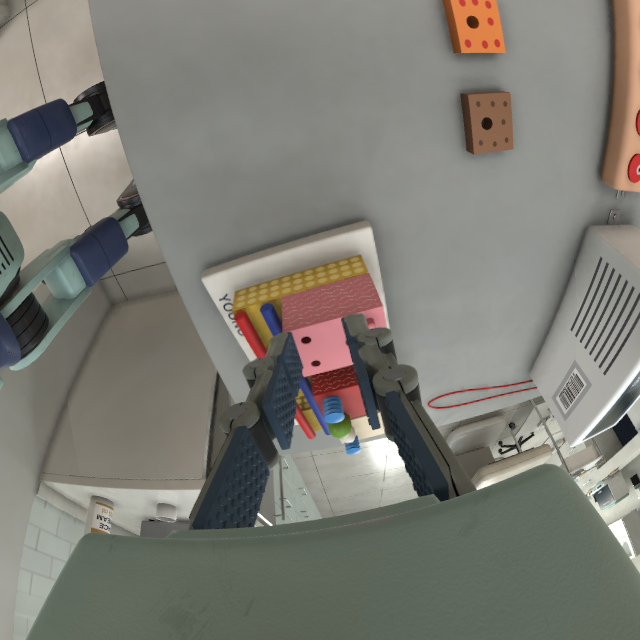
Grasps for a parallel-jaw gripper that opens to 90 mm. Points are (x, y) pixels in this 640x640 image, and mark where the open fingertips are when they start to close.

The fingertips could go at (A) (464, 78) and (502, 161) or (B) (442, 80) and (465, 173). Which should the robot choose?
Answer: A

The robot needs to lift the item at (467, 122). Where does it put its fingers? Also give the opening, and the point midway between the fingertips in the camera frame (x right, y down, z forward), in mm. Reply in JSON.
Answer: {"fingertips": [[453, 125], [515, 119]], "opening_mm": 67, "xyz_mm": [145, -173, 223]}

